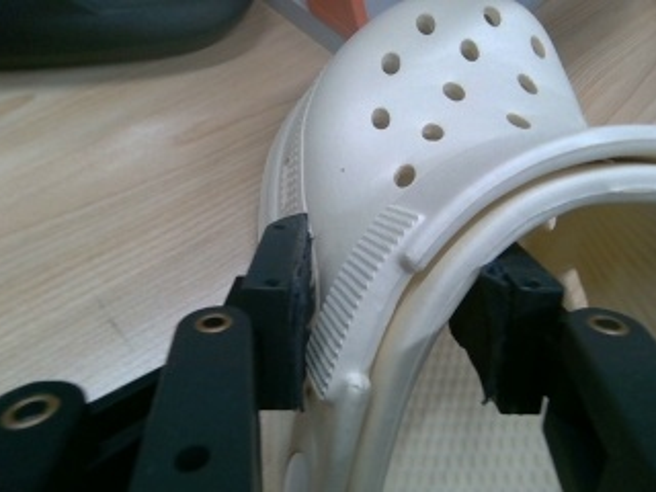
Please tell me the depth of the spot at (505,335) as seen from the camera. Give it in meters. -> about 0.074 meters
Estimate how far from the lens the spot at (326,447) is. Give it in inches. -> about 3.1 inches
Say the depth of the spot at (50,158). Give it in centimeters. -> about 17.5 centimeters
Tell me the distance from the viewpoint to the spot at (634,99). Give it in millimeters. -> about 241 millimeters
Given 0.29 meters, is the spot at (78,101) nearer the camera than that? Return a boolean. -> true
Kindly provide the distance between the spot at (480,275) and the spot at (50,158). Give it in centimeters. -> about 17.1 centimeters
